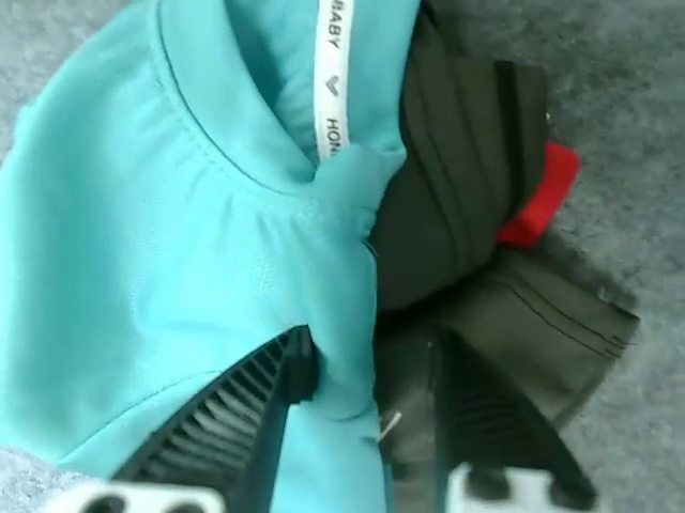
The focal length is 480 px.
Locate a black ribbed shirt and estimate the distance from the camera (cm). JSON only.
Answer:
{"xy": [460, 182], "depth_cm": 15.5}

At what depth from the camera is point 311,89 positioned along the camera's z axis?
5.65 inches

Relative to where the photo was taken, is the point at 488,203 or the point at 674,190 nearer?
the point at 488,203

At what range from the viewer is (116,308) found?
0.528ft

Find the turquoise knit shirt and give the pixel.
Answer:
[183, 214]

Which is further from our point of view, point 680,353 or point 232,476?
point 680,353

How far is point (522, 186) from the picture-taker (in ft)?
0.525

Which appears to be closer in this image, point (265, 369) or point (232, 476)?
point (232, 476)

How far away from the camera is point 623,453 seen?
0.212 m

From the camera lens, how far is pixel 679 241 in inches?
7.62

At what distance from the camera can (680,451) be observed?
0.674 ft

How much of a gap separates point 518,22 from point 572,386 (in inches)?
5.72

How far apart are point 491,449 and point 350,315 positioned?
0.055 m

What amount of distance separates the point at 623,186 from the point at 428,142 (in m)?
0.096

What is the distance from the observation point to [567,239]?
0.204 meters

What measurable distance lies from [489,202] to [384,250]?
38mm

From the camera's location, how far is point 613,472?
214 mm

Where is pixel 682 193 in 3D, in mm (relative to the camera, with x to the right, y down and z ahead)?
(135, -25, 191)

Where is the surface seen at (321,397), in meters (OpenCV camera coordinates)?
(-0.005, 0.039, 0.134)
